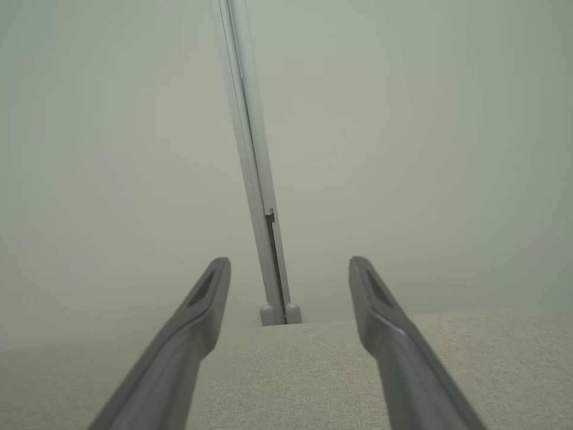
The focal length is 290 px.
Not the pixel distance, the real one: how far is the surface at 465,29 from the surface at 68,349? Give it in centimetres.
94.8 centimetres.
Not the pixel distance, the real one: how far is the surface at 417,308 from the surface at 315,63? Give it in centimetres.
62.2 centimetres.
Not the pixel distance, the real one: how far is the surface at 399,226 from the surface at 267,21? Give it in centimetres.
52.6 centimetres.
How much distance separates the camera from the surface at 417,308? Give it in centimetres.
72.9 centimetres.
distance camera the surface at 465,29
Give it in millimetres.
598 millimetres.
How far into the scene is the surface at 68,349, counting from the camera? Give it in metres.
0.478 metres.
